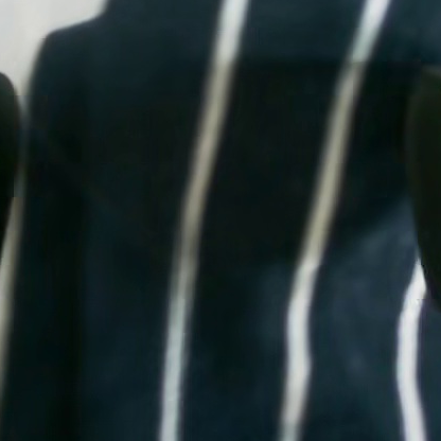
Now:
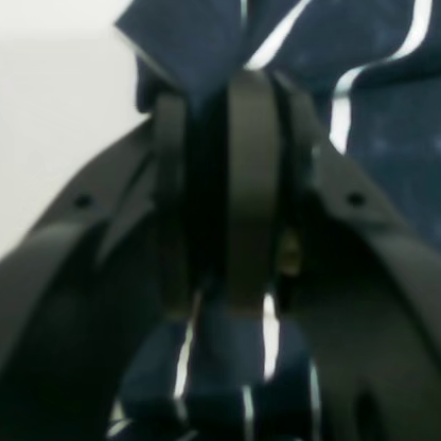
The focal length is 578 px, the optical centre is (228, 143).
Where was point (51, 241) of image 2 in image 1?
on the gripper
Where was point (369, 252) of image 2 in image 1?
on the gripper
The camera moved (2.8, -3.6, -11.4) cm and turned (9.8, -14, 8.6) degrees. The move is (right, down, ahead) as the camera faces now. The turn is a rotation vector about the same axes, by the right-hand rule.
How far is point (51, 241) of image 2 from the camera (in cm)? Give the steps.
Same point in image 1: it moves with the camera, so can't triangulate
Depth ≈ 7.6 cm
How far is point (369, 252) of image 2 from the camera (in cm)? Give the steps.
Same point in image 1: it moves with the camera, so can't triangulate
Depth ≈ 7.5 cm
